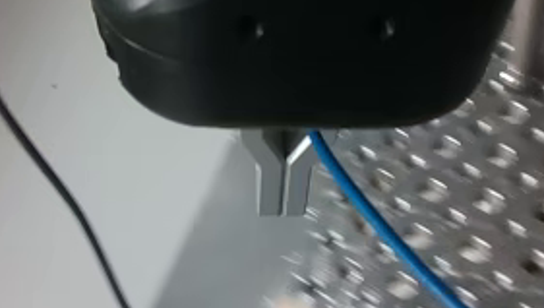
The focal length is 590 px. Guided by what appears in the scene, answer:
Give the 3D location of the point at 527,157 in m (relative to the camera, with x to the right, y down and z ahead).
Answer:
(0.096, 0.002, 0.228)

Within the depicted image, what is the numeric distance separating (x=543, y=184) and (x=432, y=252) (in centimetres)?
4.7

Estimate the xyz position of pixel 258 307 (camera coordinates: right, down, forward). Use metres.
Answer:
(-0.005, 0.059, 0.225)

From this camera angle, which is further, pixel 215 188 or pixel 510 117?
pixel 215 188

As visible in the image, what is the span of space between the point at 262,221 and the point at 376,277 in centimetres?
5.2

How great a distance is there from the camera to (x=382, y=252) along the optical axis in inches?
8.80

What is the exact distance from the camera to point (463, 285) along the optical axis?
21.0 centimetres

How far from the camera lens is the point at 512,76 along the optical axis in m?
0.246

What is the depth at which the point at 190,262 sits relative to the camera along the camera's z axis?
0.798ft

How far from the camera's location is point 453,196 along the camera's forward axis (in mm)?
228

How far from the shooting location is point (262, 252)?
23.7 cm

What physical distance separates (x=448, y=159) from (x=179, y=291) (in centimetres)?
12.0

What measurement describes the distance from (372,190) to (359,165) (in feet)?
0.044

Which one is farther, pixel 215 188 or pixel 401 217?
pixel 215 188

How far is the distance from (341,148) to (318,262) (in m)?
0.052

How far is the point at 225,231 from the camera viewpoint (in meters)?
0.247

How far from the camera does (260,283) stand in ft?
0.755

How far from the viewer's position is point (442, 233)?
0.726 ft

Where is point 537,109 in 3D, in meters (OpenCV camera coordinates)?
(0.103, -0.017, 0.237)
